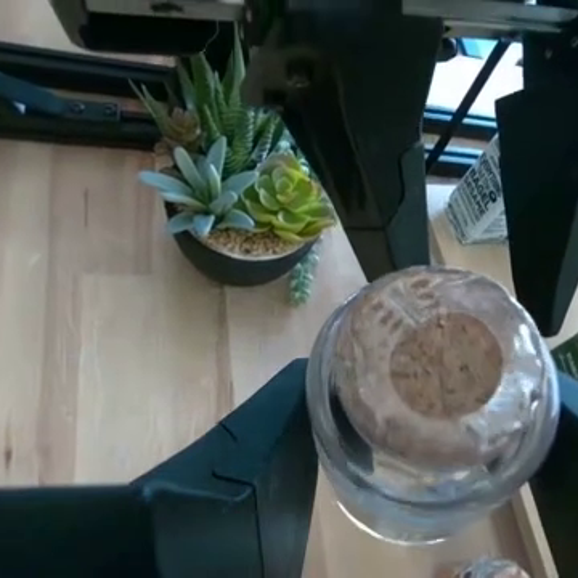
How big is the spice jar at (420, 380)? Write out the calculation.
Physical size ≈ 3.6 cm
Edges: (372, 284), (486, 512)
Apparent size = √((486 − 372)² + (512 − 284)²) = 255 px
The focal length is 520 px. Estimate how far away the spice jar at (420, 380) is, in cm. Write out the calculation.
Distance from the camera = focal length × physical size ÷ apparent size = 520 × 3.6 ÷ 255 = 7.3 cm
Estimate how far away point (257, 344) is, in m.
0.346
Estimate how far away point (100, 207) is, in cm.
35.3
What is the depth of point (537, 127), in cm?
14.2
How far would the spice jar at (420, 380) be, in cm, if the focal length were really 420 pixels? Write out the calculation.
Distance from the camera = focal length × physical size ÷ apparent size = 420 × 3.6 ÷ 255 = 5.9 cm
